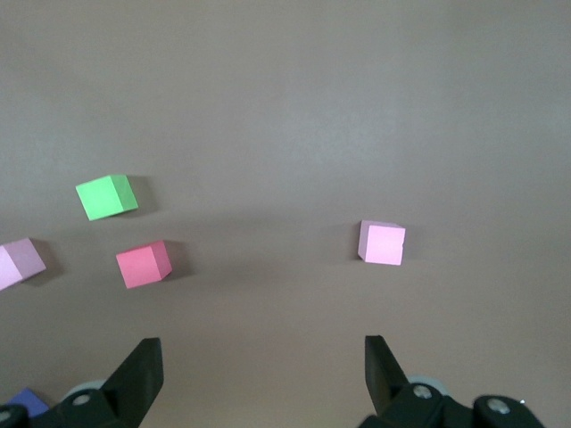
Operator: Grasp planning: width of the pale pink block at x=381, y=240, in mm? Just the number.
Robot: 69
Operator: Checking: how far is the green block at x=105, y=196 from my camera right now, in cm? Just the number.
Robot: 54.4
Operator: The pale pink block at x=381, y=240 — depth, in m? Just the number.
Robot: 0.557
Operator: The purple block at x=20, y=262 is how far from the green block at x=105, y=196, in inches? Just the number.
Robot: 7.4
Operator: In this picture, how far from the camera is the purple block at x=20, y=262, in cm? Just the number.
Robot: 56.4
